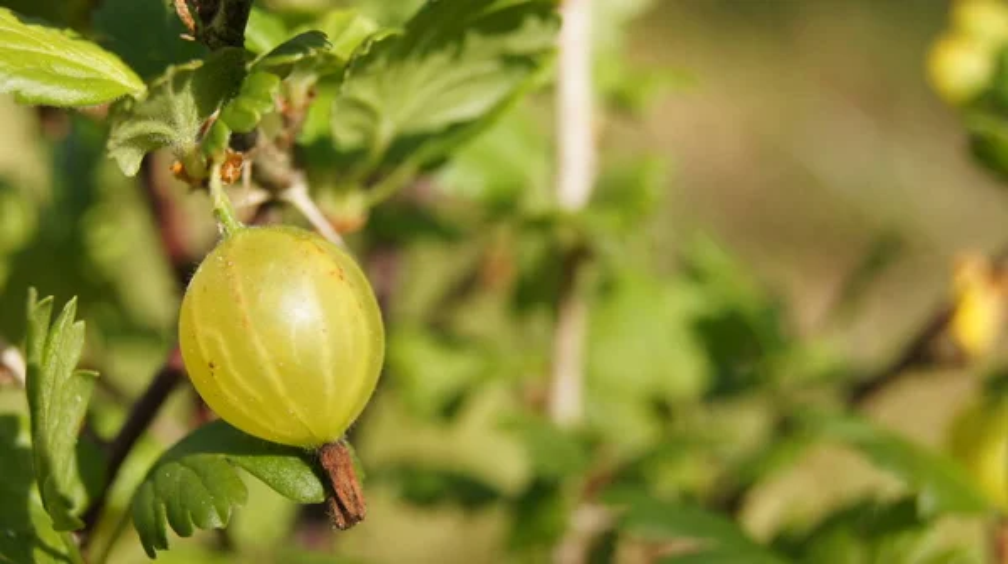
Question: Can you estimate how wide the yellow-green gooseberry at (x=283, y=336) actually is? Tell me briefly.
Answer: My estimate is 1.7cm.

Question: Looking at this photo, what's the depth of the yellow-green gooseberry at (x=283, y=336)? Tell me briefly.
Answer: 14.7cm.

